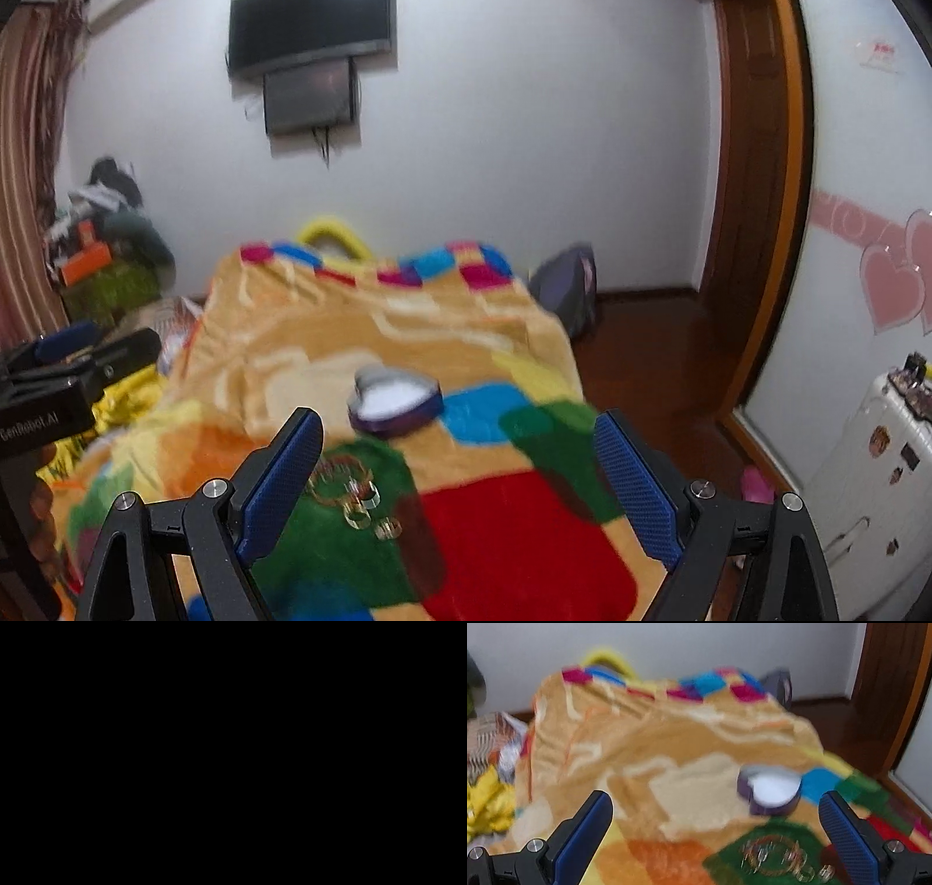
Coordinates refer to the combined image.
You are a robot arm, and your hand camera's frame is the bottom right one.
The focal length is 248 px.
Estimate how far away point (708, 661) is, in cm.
159.2
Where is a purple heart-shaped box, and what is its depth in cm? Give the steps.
Location: (769, 792)
Opposite edges: (736, 789), (801, 792)
Span in pixels = √((801 - 736)² + (792 - 789)²) = 65 px
Physical span ≈ 9.7 cm
Depth = focal length × physical span / span in pixels = 248 × 9.7 / 65 = 37.0 cm
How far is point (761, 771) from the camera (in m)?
0.390
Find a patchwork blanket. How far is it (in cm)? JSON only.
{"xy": [674, 870], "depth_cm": 21.8}
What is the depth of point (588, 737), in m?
0.520
